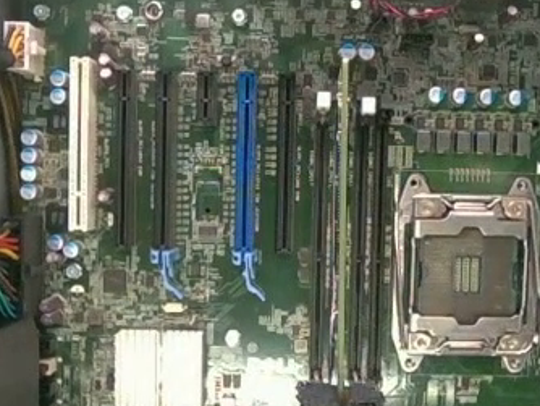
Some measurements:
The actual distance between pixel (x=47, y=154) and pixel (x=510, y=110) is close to 24cm.
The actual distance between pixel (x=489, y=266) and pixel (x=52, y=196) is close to 23cm.
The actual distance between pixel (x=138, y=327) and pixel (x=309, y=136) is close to 13cm.
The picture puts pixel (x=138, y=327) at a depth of 34cm.
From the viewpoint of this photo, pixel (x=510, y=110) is 32cm away.
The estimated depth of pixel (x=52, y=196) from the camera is 34cm.
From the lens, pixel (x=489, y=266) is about 33cm away.
